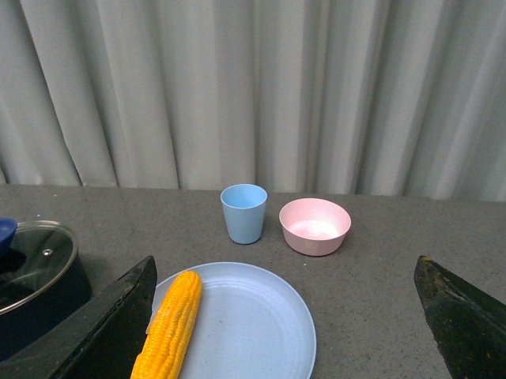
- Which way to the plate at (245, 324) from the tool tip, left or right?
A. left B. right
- A
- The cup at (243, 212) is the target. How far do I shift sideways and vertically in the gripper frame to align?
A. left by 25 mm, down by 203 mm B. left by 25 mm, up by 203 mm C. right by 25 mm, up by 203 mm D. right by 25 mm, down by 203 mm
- A
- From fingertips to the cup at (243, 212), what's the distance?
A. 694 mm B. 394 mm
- B
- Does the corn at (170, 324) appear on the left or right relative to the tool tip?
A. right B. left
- B
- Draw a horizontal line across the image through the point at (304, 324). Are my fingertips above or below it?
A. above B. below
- A
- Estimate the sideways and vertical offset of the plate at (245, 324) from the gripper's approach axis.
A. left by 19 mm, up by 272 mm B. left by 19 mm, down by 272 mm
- B
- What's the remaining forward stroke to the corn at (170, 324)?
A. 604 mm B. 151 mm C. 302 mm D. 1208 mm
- B
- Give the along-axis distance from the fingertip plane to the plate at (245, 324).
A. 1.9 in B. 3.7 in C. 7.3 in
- C
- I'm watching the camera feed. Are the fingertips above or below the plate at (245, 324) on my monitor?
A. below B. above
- B
